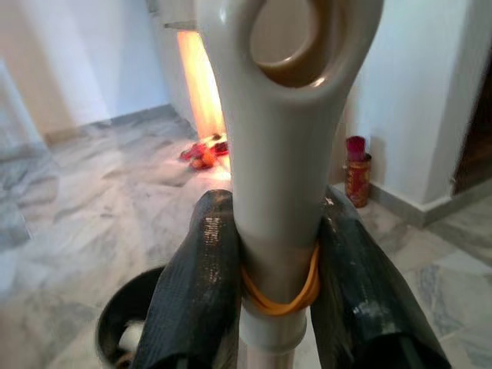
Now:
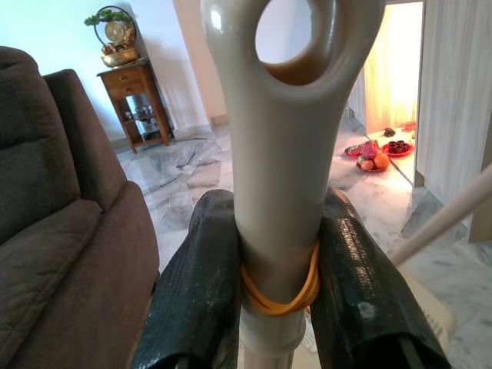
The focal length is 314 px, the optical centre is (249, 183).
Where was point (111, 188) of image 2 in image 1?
out of view
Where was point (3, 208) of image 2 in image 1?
out of view
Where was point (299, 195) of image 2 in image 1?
on the gripper
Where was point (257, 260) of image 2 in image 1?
on the gripper
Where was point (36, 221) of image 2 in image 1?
out of view
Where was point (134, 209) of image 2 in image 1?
out of view
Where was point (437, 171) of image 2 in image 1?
hidden
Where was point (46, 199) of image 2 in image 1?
out of view
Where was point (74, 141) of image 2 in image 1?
out of view
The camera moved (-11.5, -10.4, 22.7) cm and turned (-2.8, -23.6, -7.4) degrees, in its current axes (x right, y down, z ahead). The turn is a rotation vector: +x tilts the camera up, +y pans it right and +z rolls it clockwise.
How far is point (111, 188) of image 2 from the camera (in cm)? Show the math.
In image 1: out of view, so can't triangulate
Estimated depth ~ 91.0 cm
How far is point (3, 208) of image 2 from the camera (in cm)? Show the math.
In image 1: out of view, so can't triangulate
Estimated depth ~ 78.9 cm
